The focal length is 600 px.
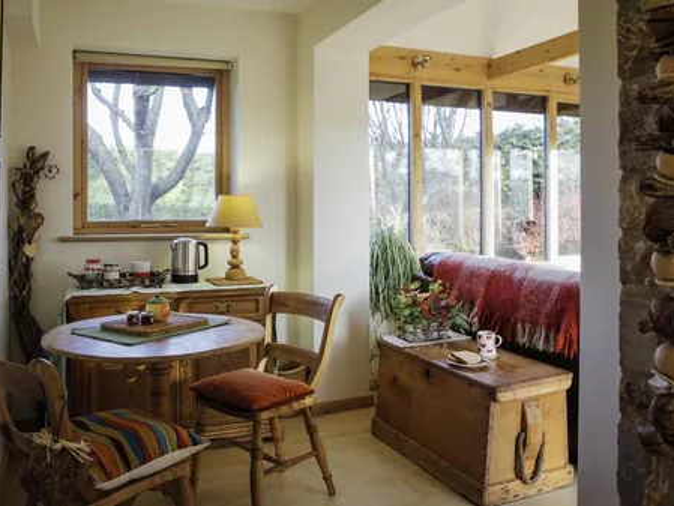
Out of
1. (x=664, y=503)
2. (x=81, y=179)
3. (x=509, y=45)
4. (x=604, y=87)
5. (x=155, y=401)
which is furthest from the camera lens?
(x=509, y=45)

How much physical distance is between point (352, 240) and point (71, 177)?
1.71 meters

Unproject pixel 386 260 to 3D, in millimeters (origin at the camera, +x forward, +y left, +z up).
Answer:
(4069, -331, -50)

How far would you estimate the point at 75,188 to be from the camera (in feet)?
11.7

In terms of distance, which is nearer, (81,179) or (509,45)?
(81,179)

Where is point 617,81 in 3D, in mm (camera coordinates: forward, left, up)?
(1532, -699, 427)

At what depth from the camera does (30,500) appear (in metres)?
1.87

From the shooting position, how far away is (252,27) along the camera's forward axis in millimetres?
3827

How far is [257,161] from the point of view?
3839 millimetres

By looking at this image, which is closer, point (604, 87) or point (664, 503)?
point (664, 503)

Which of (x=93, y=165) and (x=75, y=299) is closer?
(x=75, y=299)

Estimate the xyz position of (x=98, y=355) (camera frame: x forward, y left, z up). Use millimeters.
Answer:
(1976, 792, -339)

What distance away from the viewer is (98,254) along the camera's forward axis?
354cm

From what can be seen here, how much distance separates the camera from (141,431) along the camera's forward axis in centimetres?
193

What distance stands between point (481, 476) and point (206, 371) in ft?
4.89

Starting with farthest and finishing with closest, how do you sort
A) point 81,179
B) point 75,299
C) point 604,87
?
point 81,179, point 75,299, point 604,87

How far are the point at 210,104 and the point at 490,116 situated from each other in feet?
7.40

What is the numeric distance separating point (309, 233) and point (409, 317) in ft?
2.85

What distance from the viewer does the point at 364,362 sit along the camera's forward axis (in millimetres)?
3839

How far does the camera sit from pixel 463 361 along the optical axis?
2781 mm

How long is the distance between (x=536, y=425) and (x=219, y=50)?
9.19 feet

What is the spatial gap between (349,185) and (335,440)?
1.51 meters

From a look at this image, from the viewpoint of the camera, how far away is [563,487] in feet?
8.85
